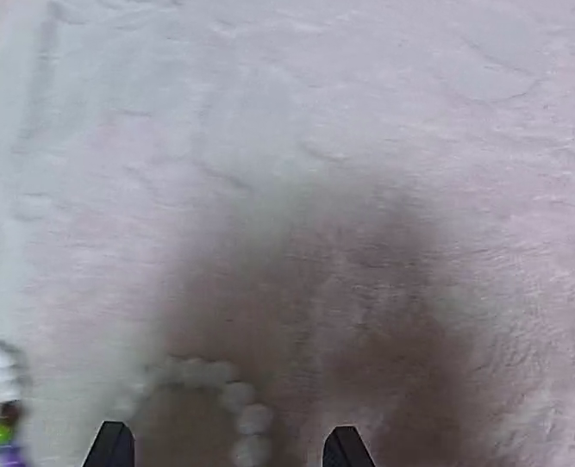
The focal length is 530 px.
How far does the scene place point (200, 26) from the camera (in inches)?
10.09

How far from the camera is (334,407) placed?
0.14 m

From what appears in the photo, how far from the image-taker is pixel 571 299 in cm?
13.0

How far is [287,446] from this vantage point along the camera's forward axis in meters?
0.14

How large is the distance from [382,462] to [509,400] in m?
0.04

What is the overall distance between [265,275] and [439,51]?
0.11 meters

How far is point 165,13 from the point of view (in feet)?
0.93

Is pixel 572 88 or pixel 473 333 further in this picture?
pixel 572 88

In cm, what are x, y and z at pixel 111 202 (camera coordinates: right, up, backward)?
(-7.4, 1.4, -21.6)

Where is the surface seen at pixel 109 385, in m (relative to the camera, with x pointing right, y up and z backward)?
(-0.062, -0.053, -0.172)

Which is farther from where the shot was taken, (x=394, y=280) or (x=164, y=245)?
(x=164, y=245)

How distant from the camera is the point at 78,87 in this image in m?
0.28

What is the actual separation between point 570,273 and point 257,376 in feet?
0.32

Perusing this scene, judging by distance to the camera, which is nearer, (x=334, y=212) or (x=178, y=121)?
(x=334, y=212)

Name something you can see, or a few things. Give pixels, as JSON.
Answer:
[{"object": "white bead bracelet", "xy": [253, 439]}]

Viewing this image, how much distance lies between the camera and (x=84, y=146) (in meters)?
0.24

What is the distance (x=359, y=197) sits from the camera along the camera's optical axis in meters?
0.17
